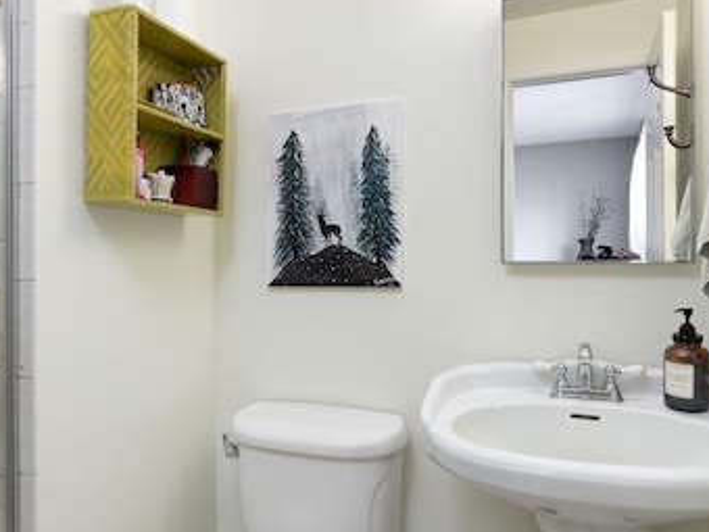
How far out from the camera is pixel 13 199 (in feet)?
4.01

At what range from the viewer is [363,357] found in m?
1.70

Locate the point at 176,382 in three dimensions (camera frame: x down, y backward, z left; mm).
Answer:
(341, -1668, 527)

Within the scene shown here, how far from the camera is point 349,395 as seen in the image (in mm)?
1712

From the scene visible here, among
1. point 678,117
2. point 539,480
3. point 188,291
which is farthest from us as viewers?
point 188,291

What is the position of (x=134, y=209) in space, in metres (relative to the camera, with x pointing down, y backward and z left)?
(-0.15, -1.47, 0.58)

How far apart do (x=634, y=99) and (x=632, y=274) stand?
1.42 ft

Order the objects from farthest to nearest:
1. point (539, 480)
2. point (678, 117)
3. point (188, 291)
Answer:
1. point (188, 291)
2. point (678, 117)
3. point (539, 480)

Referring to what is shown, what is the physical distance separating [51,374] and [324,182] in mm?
897

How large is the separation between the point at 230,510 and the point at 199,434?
0.91ft

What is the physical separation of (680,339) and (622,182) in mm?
398

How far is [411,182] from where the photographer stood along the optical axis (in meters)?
1.65

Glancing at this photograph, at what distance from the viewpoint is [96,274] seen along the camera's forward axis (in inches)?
53.9

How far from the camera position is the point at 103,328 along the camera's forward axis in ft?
4.56

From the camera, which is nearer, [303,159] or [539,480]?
[539,480]

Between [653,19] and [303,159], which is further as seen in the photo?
[303,159]

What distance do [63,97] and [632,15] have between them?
1.38m

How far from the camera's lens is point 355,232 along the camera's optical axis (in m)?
1.69

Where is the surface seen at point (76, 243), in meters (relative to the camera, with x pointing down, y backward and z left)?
(-0.05, -1.31, 0.65)

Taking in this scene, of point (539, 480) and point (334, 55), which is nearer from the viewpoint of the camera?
point (539, 480)

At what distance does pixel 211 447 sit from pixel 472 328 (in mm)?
907

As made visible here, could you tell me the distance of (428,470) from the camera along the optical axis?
1633 mm

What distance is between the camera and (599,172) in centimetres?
151
